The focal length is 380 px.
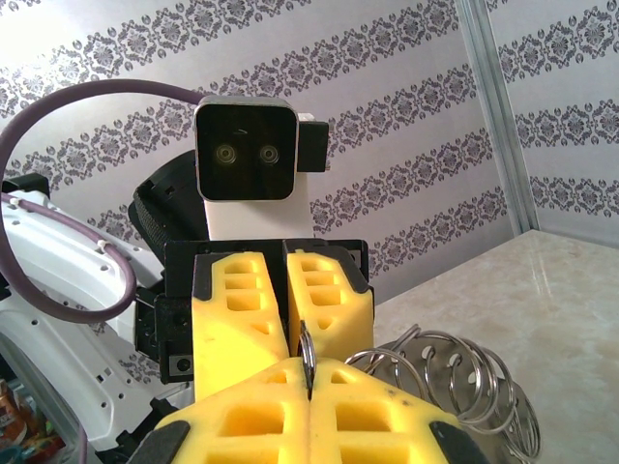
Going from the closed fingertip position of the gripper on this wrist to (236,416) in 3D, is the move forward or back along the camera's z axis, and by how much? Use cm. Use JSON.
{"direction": "back", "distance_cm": 2.3}

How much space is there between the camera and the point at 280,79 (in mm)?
695

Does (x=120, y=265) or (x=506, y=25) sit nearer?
(x=120, y=265)

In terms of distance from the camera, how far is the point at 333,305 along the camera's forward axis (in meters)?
0.119

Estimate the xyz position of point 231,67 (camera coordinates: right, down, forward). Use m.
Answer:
(-0.139, -0.301, 0.673)

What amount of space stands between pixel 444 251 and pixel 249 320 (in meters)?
0.792

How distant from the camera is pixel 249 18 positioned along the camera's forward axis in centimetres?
66.3

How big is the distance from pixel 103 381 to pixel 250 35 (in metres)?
0.588

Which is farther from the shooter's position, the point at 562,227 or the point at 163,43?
the point at 562,227

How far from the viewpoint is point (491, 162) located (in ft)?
2.674

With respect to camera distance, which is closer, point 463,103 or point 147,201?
point 147,201

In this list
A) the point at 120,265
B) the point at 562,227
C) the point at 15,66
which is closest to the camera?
the point at 120,265

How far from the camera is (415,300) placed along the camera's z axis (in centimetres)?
72.6

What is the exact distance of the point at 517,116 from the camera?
75.4cm

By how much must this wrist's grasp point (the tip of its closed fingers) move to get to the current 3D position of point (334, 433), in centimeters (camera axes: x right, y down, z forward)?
(0.3, -0.4, -3.3)

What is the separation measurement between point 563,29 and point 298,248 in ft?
2.246

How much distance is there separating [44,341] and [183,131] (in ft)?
1.388

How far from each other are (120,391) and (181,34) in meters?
0.567

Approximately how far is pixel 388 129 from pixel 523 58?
26.8cm

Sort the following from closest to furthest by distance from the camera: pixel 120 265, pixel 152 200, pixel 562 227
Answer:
pixel 152 200
pixel 120 265
pixel 562 227

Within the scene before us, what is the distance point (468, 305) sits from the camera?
2.111 feet

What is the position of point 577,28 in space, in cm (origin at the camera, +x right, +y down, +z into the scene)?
(41.0, -31.7, 57.5)

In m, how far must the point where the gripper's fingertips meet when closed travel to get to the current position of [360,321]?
0.030

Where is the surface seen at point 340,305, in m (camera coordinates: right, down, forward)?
(0.010, 0.022, 0.119)

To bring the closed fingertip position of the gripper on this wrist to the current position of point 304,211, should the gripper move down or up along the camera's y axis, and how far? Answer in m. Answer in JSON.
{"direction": "up", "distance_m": 0.048}

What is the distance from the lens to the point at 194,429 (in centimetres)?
6.1

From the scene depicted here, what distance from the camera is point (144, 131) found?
0.666 meters
